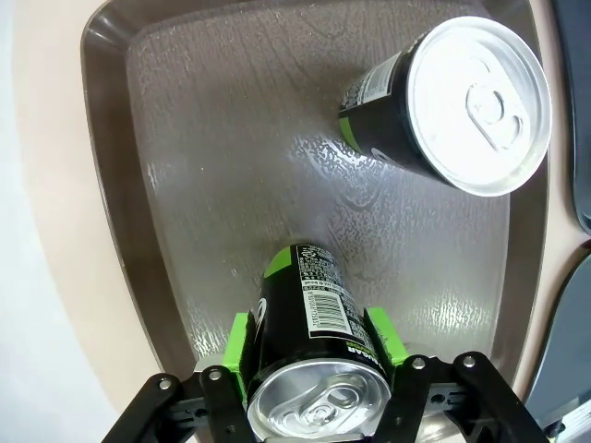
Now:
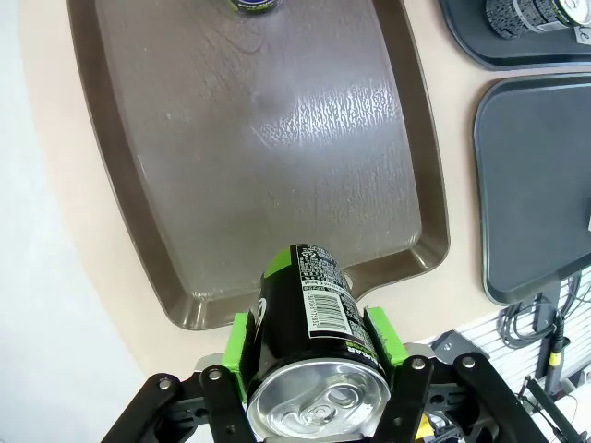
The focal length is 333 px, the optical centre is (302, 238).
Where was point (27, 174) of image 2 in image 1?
[30, 284]
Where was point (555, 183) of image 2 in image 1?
out of view
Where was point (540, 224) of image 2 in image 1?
[578, 367]
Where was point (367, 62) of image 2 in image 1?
[487, 232]
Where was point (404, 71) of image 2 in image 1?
[519, 247]
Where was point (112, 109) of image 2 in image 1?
[151, 245]
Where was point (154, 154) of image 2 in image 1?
[209, 310]
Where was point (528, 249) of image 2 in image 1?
[561, 388]
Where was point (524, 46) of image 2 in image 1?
out of view
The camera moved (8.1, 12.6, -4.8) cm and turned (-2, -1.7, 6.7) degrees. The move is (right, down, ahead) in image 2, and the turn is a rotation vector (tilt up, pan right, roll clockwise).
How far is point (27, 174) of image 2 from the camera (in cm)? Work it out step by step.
In image 1: (30, 284)
Lens distortion: too large to triangulate
Depth by eye ~ 27.0 cm
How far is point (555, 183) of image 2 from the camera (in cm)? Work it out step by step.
In image 1: out of view, so can't triangulate
Depth by eye ~ 31.6 cm
